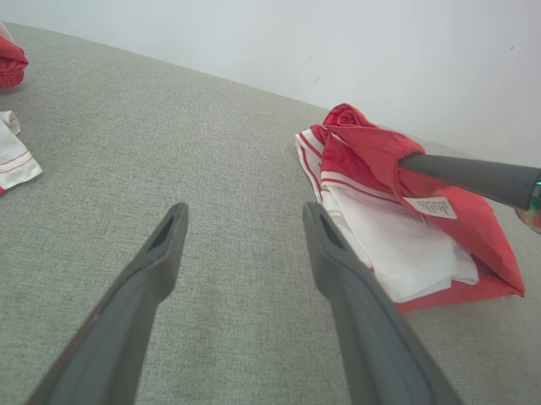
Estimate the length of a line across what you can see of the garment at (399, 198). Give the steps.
Real size ≈ 21.4 cm
Edge pixels: (334, 108), (473, 299)
Apparent size = √((473 - 334)² + (299 - 108)²) = 236 px
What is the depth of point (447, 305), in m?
0.243
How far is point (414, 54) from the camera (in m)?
0.587
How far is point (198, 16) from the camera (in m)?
0.525
